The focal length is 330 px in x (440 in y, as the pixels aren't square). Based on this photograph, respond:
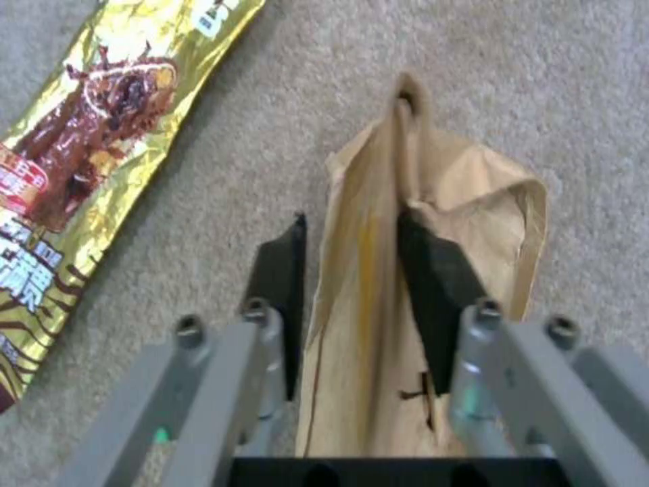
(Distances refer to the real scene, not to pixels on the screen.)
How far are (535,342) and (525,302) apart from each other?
98 millimetres

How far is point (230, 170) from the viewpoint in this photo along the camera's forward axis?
17.3 cm

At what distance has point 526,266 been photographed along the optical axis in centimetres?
15.7

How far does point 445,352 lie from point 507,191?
92 mm

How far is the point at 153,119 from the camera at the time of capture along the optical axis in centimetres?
16.0

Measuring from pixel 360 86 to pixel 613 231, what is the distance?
5.87 inches

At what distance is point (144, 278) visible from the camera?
0.164 m

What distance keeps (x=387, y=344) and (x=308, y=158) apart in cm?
8.3

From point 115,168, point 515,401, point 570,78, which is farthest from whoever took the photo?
point 570,78

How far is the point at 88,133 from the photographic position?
161mm

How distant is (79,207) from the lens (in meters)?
0.157

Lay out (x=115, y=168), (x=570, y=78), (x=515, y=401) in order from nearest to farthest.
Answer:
(x=515, y=401) < (x=115, y=168) < (x=570, y=78)

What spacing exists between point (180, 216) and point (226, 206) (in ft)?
0.078

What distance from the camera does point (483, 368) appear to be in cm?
8.5

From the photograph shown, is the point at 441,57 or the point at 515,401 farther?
the point at 441,57

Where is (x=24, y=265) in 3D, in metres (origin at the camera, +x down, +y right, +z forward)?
(0.007, -0.141, 0.153)

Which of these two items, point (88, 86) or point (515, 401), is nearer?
point (515, 401)

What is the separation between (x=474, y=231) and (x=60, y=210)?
20.0 centimetres

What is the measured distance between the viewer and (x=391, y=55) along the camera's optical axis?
0.184 metres

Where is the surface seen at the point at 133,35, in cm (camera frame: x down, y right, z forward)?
(-8.0, -9.8, 16.6)

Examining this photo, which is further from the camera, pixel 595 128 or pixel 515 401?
pixel 595 128

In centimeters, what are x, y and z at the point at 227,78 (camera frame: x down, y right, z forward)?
(-6.8, -5.3, 17.8)

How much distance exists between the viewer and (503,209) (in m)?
0.158
